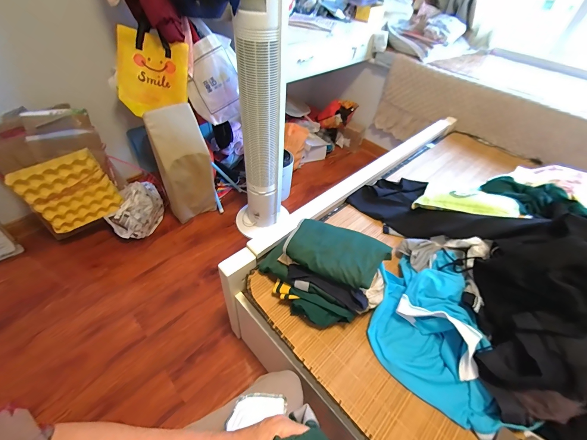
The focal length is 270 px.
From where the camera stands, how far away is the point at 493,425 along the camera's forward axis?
55.9 cm

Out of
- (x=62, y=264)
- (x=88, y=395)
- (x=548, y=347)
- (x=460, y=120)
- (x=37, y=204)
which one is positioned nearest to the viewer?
(x=548, y=347)

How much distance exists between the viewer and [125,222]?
1.233 metres

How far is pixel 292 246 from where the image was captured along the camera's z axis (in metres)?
0.681

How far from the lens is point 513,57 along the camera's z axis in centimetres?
153.3

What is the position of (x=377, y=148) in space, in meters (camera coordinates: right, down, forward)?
(0.568, -0.483, 1.818)

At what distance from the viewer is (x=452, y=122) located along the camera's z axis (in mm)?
1372

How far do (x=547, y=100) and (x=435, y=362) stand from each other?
1.256 m

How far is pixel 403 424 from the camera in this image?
56.9cm

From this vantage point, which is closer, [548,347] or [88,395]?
[548,347]

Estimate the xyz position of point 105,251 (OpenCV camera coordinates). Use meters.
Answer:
(-0.927, 0.155, 1.327)

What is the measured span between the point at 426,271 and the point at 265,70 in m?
0.755

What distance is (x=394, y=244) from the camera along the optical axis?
87.5cm

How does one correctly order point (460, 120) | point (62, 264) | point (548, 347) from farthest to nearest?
point (460, 120) → point (62, 264) → point (548, 347)

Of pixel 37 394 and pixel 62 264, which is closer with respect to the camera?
pixel 37 394

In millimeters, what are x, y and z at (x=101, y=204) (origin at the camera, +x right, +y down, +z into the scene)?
(-855, -67, 1200)

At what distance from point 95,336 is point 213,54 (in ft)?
4.060

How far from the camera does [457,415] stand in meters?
0.591

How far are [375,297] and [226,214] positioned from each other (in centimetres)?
96.9

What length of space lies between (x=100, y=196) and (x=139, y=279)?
423mm

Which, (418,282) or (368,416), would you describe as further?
(418,282)

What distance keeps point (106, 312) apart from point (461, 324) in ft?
4.451

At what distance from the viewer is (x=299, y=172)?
183.7cm
